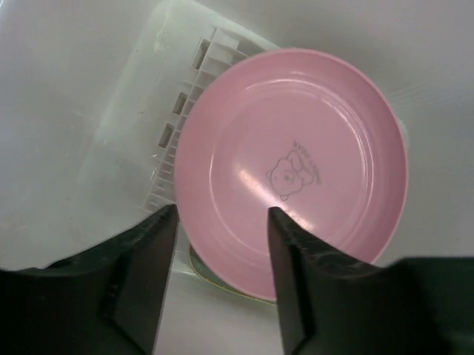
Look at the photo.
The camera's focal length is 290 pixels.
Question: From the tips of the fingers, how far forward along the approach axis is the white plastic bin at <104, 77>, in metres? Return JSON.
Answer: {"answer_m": 0.132}

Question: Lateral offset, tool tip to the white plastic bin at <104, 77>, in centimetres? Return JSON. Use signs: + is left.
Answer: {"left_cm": 9.9}

